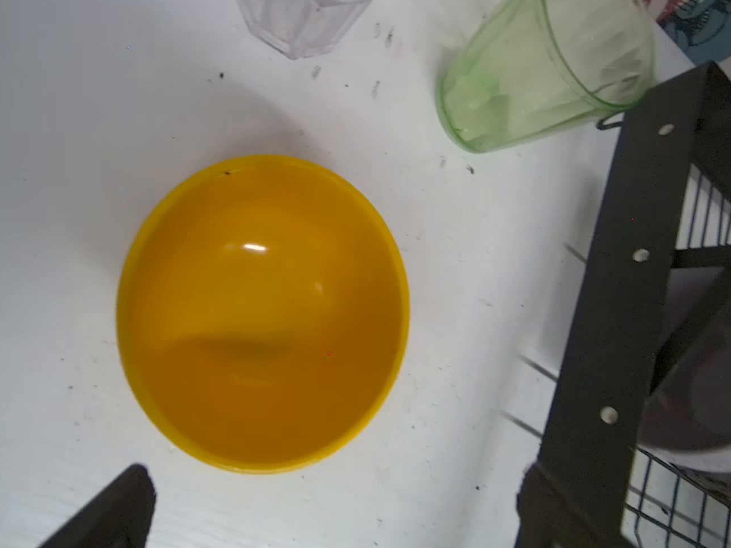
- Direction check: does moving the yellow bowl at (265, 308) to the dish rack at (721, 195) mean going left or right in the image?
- Right.
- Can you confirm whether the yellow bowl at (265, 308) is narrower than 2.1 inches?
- No.
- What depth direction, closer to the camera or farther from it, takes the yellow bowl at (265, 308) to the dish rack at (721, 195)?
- Farther.
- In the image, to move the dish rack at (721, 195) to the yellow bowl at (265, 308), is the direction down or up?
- Down.
